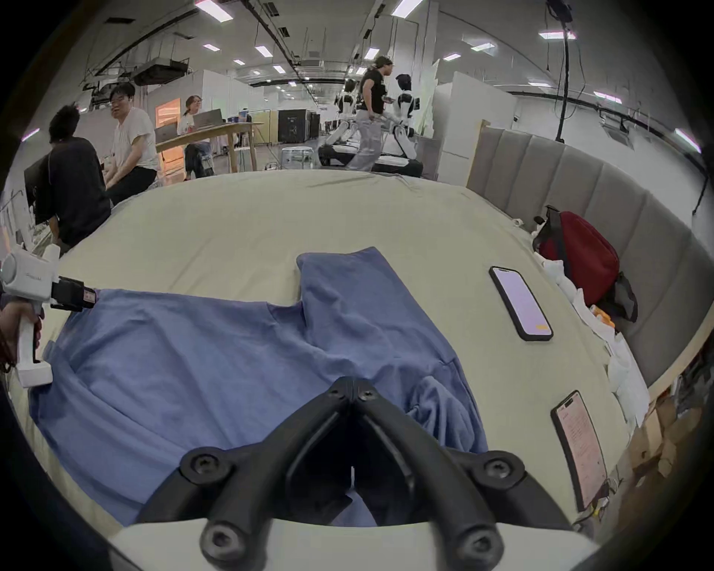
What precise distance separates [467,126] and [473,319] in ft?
10.000

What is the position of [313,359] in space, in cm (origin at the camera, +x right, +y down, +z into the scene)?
(-3.8, 6.3, 17.3)

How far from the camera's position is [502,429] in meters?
0.142

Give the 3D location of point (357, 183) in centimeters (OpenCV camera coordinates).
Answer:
(0.2, -34.7, 66.3)

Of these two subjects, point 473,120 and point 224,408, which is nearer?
point 224,408

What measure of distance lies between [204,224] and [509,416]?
0.606 m

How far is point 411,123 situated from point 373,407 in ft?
10.251

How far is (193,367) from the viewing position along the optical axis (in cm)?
15.0

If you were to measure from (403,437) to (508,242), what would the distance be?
0.575 metres

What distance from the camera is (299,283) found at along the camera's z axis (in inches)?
10.56

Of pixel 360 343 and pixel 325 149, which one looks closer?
pixel 360 343

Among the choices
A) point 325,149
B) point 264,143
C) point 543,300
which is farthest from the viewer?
point 264,143

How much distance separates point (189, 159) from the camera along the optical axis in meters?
1.615

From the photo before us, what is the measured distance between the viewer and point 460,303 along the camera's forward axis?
0.887 feet

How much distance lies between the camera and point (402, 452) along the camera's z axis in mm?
52

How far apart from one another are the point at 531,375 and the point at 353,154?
139.45 inches

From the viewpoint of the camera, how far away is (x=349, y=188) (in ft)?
2.010

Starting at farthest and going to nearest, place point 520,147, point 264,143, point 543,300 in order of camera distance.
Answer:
1. point 264,143
2. point 520,147
3. point 543,300

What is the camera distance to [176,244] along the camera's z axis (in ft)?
1.034

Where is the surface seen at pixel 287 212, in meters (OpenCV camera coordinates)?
(-0.154, -0.162, 0.434)

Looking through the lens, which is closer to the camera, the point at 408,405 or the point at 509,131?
the point at 408,405

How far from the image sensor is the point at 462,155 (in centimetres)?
228.5

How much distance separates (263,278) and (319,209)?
258 mm
